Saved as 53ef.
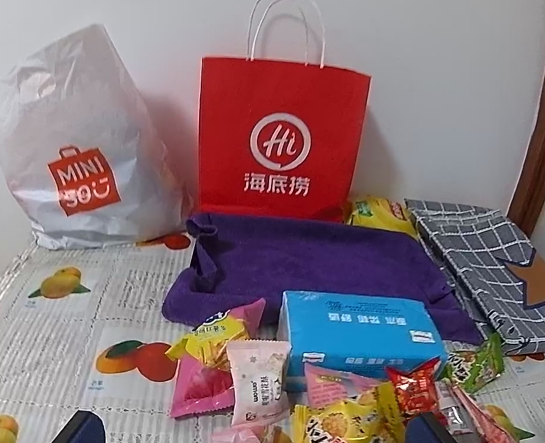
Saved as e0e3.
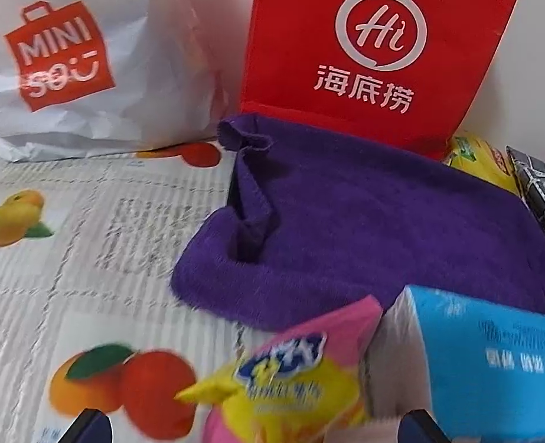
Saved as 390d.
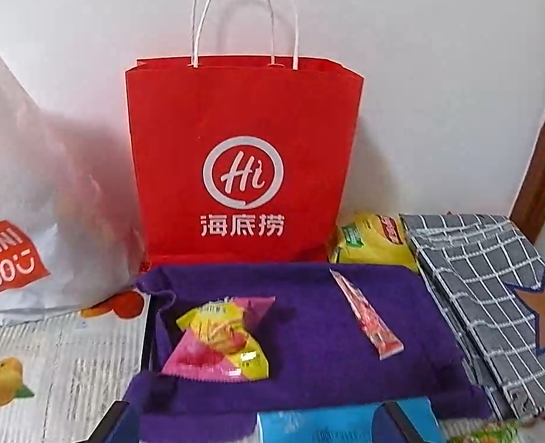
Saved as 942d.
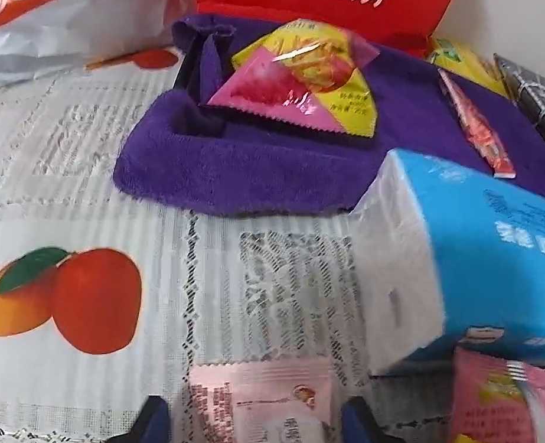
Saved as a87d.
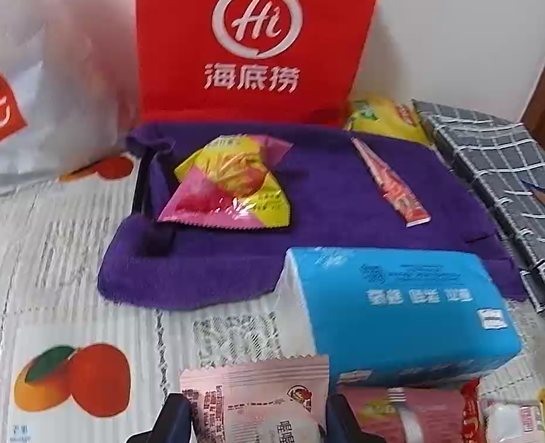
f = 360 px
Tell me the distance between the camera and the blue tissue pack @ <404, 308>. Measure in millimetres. 194 millimetres
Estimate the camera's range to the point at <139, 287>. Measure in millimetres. 227 millimetres
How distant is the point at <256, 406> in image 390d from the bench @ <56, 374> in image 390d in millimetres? 219 millimetres
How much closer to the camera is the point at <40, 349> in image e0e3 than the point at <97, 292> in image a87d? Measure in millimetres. 72 millimetres
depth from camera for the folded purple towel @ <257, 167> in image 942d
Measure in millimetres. 164 millimetres
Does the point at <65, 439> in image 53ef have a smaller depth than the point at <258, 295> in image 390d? Yes
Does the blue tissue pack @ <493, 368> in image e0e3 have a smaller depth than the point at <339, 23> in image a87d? Yes
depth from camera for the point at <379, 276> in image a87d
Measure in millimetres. 208 millimetres
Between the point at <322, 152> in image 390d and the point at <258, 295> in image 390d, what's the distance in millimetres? 186 millimetres
